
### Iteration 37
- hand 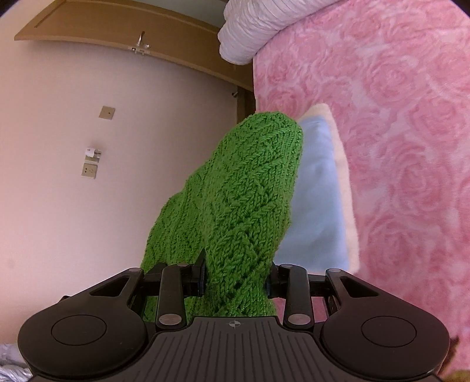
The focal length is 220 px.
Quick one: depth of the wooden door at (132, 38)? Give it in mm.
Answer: About 1086 mm.
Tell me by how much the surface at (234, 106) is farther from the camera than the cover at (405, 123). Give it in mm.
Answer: About 1414 mm.

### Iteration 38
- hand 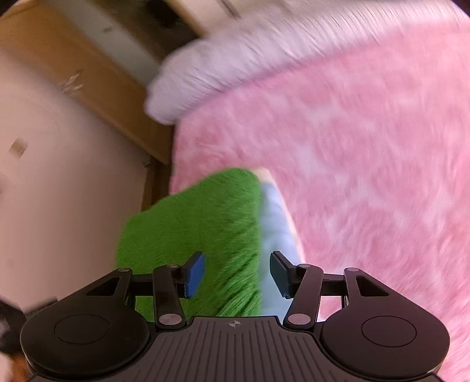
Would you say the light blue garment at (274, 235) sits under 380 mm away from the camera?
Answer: Yes.
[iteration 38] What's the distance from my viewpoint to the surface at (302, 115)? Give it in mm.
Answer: About 398 mm.
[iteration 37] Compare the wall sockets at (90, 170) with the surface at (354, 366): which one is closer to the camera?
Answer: The surface at (354, 366).
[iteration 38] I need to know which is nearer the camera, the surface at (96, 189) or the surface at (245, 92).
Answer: The surface at (245, 92).
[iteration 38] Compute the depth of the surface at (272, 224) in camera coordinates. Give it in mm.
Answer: About 253 mm.
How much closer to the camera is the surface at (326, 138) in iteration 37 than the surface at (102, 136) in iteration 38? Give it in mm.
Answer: 973 mm.
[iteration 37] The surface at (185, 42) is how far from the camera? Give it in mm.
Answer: About 1348 mm.
